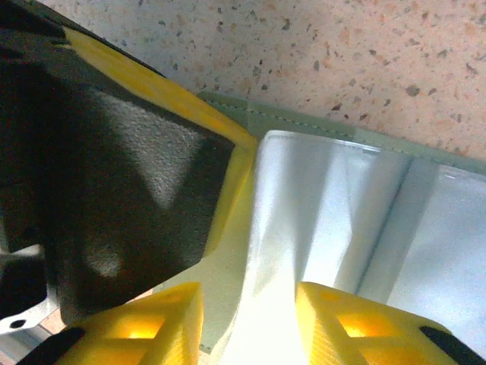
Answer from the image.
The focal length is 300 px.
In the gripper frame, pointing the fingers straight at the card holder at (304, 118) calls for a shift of 19 millimeters to the right and 47 millimeters up.
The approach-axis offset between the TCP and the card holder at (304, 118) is 36 millimeters.
